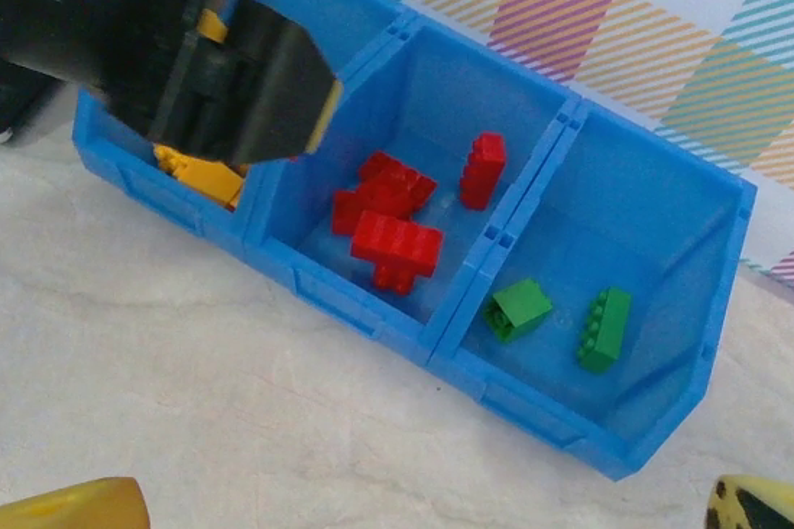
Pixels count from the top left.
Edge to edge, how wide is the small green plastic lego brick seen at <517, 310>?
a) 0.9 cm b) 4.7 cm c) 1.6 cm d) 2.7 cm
b

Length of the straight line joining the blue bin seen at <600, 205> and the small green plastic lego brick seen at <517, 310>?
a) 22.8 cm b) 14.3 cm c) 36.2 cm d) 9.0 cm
b

